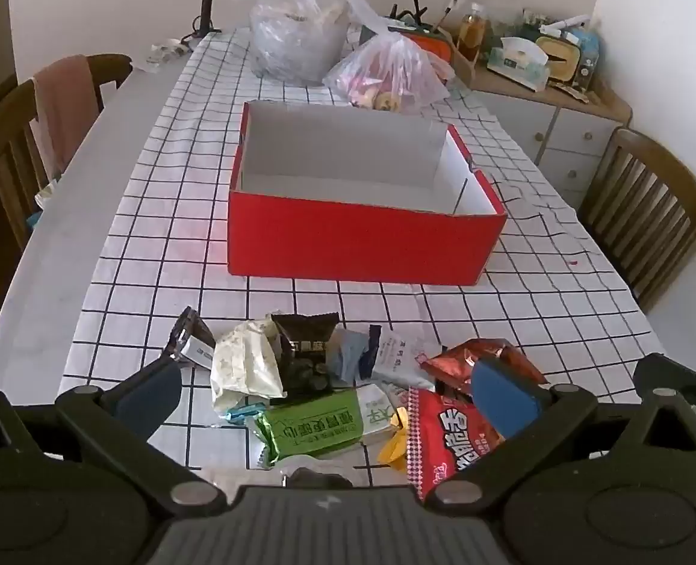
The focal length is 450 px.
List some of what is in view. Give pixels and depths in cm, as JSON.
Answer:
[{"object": "red crisp bag", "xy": [452, 444], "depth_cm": 32.7}, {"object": "red box", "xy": [362, 237], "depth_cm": 43.6}, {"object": "table", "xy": [49, 286], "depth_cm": 40.1}, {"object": "green packet", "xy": [316, 423], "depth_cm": 34.2}]

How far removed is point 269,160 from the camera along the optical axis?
0.59m

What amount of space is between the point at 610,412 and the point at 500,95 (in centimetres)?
111.9

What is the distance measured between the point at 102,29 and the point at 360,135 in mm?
957

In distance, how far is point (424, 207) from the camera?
611mm

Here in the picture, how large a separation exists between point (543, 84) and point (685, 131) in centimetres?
44.6

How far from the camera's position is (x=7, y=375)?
1.047 ft

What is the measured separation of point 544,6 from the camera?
3.823 ft

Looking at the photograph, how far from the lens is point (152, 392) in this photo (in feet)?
0.35

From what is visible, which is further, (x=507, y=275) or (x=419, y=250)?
(x=507, y=275)

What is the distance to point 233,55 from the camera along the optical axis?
0.92m

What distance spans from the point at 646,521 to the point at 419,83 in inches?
33.04

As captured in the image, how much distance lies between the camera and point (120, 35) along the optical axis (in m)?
1.01

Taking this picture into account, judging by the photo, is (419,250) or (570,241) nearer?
(419,250)

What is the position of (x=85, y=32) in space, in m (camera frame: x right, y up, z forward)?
(-0.742, 0.702, 0.973)

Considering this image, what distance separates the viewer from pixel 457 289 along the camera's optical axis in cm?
50.8

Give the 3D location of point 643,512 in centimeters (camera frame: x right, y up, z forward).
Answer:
(4.4, -3.4, 4.9)

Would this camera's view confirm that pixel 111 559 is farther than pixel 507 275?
No
